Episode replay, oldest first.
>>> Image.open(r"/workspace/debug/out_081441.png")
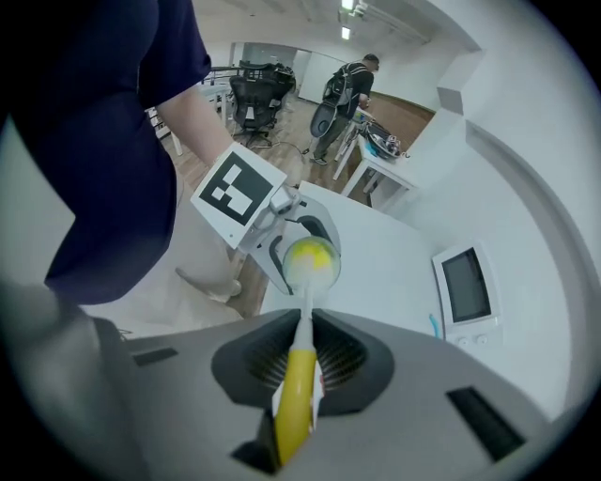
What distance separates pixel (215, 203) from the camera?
about 4.5 in
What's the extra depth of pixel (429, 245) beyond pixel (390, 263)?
about 5.3 in
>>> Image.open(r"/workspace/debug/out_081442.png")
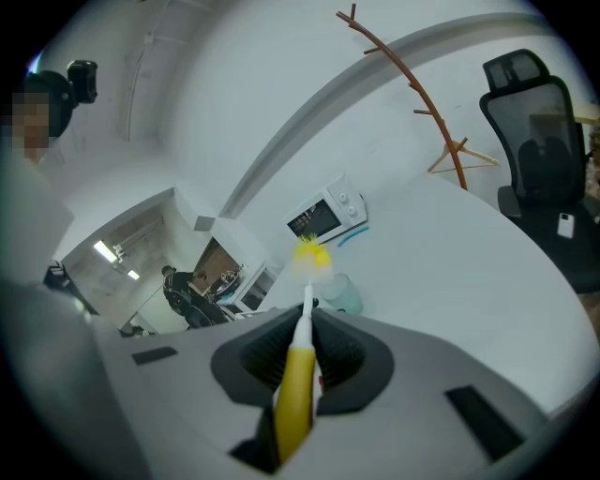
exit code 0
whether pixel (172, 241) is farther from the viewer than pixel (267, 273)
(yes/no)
yes
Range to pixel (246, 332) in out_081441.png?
about 2.4 in
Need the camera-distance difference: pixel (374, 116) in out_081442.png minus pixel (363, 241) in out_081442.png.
about 3.8 in
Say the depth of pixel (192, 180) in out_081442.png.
about 51.9 in
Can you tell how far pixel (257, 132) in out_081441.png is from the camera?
about 77.8 in
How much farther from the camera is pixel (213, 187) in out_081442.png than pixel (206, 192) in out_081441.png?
45.4 in
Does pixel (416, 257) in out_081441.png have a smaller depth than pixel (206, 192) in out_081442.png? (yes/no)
yes
